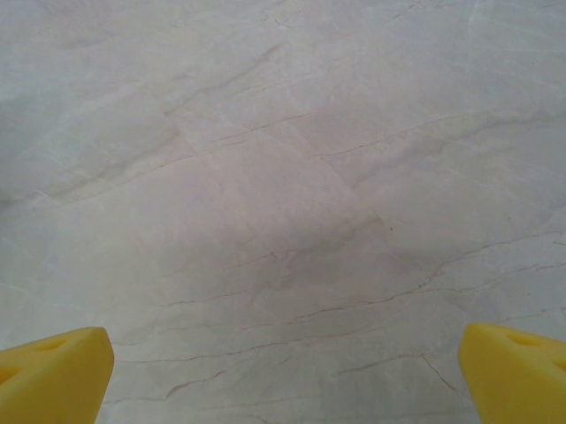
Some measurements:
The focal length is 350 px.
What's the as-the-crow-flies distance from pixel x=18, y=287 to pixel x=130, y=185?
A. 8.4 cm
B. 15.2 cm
A

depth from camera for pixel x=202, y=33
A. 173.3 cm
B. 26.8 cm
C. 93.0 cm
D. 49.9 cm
B

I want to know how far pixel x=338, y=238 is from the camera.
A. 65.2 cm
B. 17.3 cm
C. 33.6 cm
B

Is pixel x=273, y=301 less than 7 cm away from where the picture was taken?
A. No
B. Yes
A

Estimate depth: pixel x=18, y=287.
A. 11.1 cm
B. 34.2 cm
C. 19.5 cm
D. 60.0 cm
C

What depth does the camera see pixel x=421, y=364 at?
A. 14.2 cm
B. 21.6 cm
A

